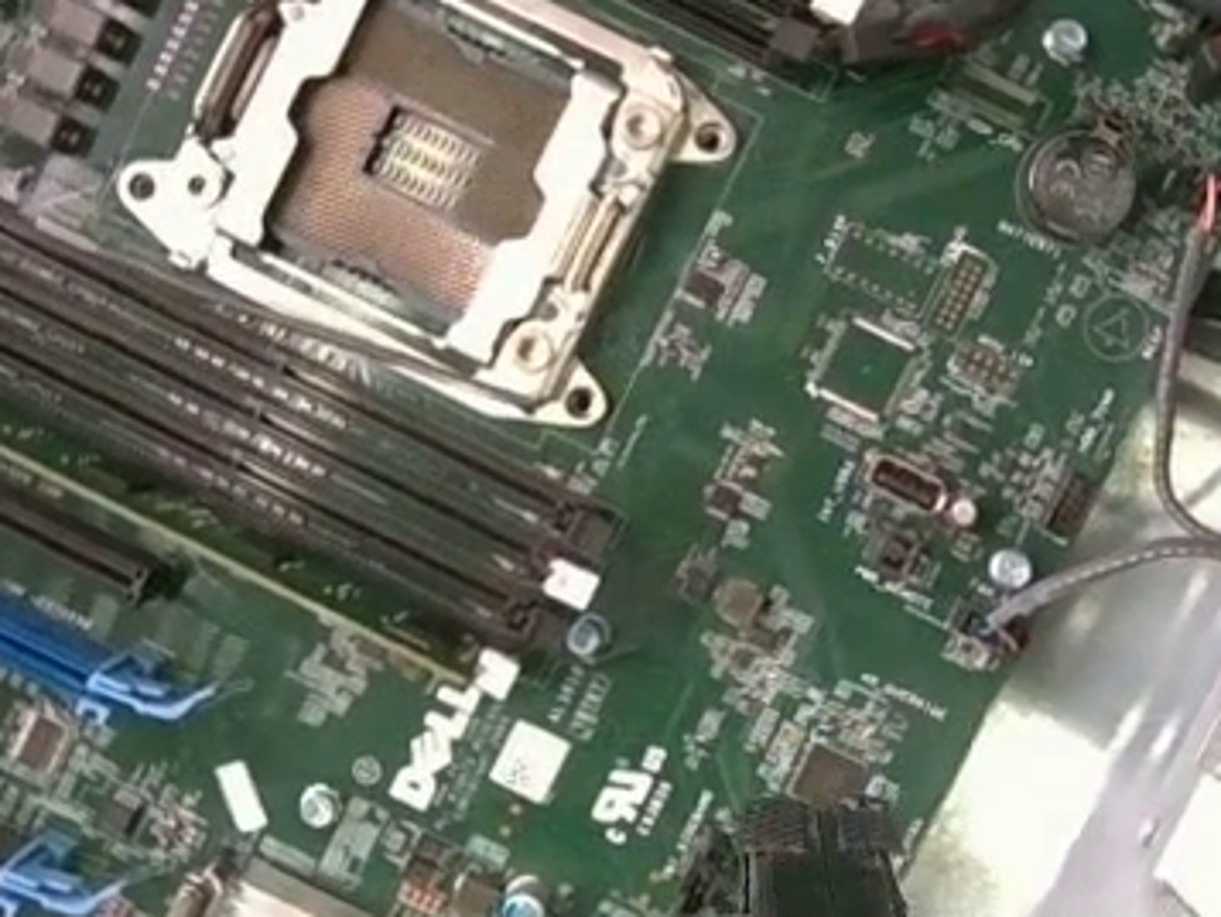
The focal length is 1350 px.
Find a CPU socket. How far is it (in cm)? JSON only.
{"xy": [422, 162], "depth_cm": 25.6}
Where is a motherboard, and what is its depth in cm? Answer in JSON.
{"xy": [347, 412], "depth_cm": 25.5}
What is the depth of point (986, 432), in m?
0.259
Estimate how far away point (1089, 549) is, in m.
0.263
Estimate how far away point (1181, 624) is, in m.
0.275
